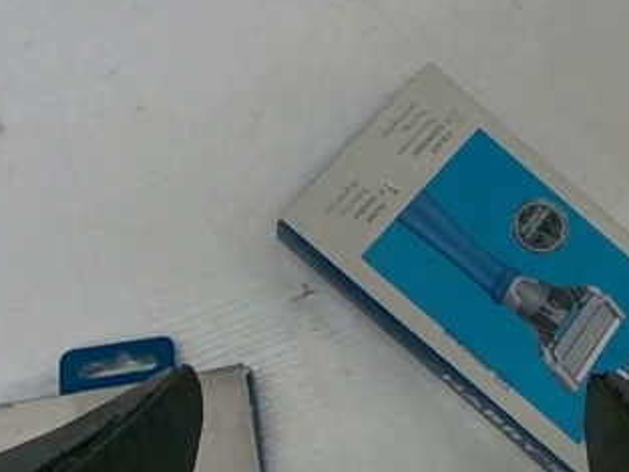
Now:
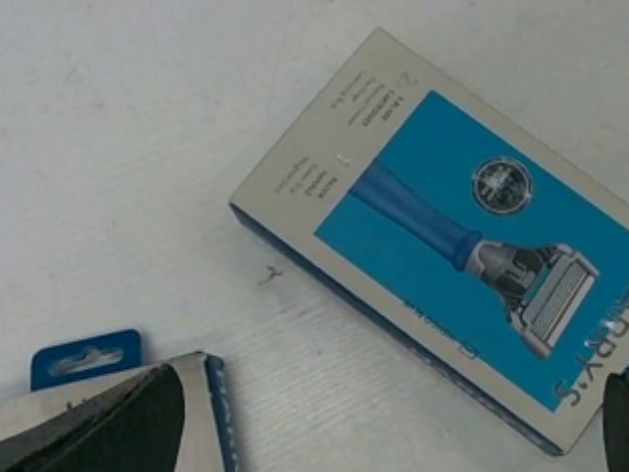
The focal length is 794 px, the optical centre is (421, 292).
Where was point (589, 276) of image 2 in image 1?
[616, 318]
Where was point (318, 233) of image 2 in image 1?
[365, 257]
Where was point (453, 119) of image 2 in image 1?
[497, 158]
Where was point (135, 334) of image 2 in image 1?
[169, 342]
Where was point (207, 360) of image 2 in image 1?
[249, 375]
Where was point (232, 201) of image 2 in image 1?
[281, 218]
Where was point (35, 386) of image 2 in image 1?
[65, 388]
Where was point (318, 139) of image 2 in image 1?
[369, 165]
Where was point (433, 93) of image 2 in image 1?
[479, 131]
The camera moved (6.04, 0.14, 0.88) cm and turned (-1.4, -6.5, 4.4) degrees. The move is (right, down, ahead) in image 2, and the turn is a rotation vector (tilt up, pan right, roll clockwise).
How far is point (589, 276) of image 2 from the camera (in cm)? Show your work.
Same point in image 1: (616, 318)
Lens distortion: small
With the camera's turn undone = (616, 318) rotated by (1.4, 6.5, -4.4) degrees = (715, 280)
Disparity in x = 715 - 589 = 126 px
Pixels from centre = 715 - 421 = 294 px
Depth = (focal length · move right - pixels from centre · move ahead) / disparity = (794 · 6.04 - 294 · 0.88) / 126 = (4795.76 - 258.72) / 126 = 4537.04 / 126 = 36.0 cm
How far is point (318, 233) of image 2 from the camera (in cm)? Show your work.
Same point in image 1: (365, 257)
Lens distortion: small
With the camera's turn undone = (365, 257) rotated by (1.4, 6.5, -4.4) degrees = (452, 239)
Disparity in x = 452 - 318 = 134 px
Pixels from centre = 452 - 421 = 31 px
Depth = (focal length · move right - pixels from centre · move ahead) / disparity = (794 · 6.04 - 31 · 0.88) / 134 = (4795.76 - 27.28) / 134 = 4768.48 / 134 = 35.6 cm
